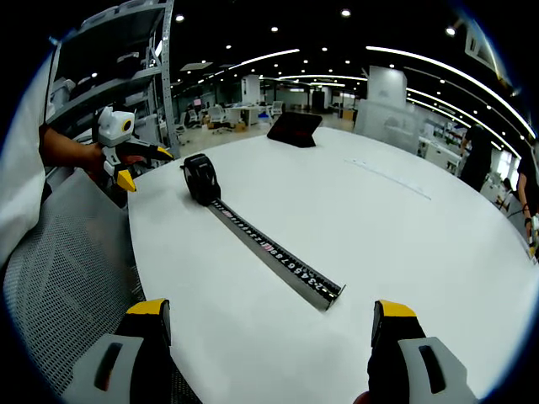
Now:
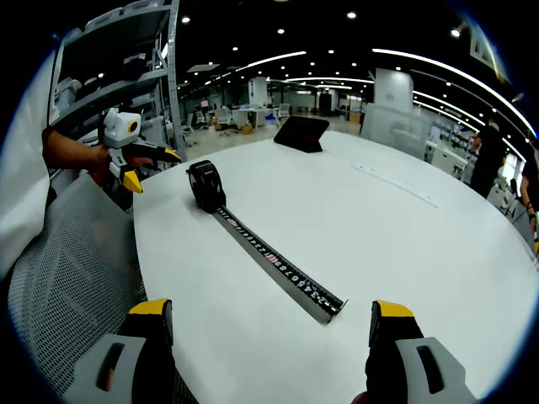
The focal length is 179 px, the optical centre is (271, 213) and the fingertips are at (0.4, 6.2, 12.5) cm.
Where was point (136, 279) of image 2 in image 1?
[132, 278]
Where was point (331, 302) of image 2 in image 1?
[329, 288]
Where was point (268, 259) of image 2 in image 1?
[264, 248]
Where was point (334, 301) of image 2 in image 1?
[332, 287]
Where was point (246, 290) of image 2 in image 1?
[243, 280]
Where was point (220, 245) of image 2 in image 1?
[215, 237]
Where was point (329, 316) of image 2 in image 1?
[327, 302]
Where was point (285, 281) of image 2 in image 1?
[282, 269]
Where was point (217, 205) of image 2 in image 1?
[212, 198]
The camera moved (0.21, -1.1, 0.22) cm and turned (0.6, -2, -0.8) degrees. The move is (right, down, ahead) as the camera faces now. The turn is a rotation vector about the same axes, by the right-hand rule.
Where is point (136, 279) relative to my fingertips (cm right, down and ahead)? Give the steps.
Match in image 1: (132, 278)
Lens distortion: too large to triangulate
Depth ≈ 21.3 cm
Right of the camera ≈ -22.1 cm
Down from the camera ≈ 10.7 cm
Offset = (right, down, depth) - fingertips = (-22.1, 10.7, 21.3) - (0.4, 6.2, 12.5) = (-22.5, 4.5, 8.8) cm
If I closed now, would that point be between the fingertips? no
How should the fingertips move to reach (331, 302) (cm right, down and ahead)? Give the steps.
Match in image 1: (329, 288)
Lens distortion: too large to triangulate
Depth ≈ 15.8 cm
Right of the camera ≈ 6.1 cm
Down from the camera ≈ 9.0 cm
Offset = (right, down, depth) - fingertips = (6.1, 9.0, 15.8) - (0.4, 6.2, 12.5) = (5.7, 2.8, 3.3) cm
If I closed now, would that point be between the fingertips? no
